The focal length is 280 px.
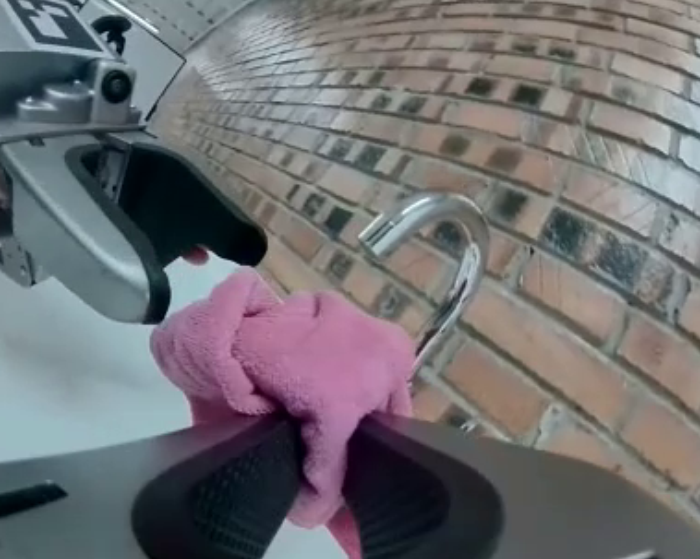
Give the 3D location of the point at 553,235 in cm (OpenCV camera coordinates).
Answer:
(23.1, -4.8, 28.1)

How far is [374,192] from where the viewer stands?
1.415 ft

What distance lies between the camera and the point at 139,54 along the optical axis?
176.3 centimetres

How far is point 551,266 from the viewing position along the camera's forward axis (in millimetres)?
276

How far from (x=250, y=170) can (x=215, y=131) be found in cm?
46.6

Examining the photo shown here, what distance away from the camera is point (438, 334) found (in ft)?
0.814

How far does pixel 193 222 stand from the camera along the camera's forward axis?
0.143 m

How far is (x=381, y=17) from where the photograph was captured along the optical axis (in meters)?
0.575

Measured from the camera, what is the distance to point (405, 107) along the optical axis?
17.52 inches

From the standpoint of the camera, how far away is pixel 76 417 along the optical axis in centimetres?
21.8

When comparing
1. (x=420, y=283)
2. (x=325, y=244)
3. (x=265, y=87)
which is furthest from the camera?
(x=265, y=87)

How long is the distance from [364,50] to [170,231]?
0.689 metres

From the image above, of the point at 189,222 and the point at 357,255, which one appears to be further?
the point at 357,255

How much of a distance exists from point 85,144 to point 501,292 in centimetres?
36.7

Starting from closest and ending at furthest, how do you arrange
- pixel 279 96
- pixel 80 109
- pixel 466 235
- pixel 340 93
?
pixel 80 109 → pixel 466 235 → pixel 340 93 → pixel 279 96

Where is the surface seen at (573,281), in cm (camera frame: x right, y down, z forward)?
(23.8, 0.4, 25.9)

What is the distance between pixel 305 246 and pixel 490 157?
1.047 ft

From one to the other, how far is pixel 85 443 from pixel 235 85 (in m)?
1.307

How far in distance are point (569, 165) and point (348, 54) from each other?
0.601m

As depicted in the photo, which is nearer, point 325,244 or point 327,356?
point 327,356

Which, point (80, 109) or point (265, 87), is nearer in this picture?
point (80, 109)

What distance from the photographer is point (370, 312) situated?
1.242 ft

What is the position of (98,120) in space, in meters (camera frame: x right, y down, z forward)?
(-0.131, -0.084, 0.100)
